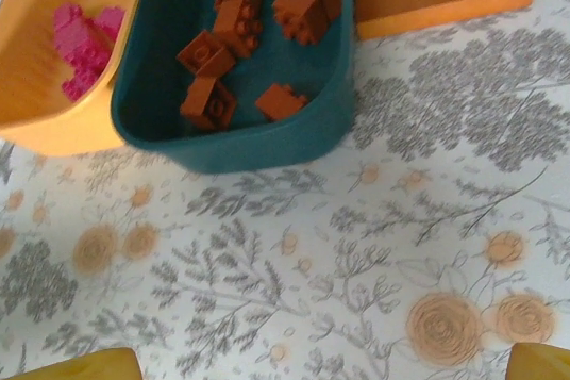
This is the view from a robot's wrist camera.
So, the small orange-brown hard-plastic brick near (x=205, y=56) or the orange-brown lego near (x=207, y=106), which would you say is closer to the gripper's fingertips?
Answer: orange-brown lego
For the orange-yellow tray near (x=23, y=108) and the teal tray near (x=174, y=9), which is farther from the gripper's fingertips?
Answer: orange-yellow tray
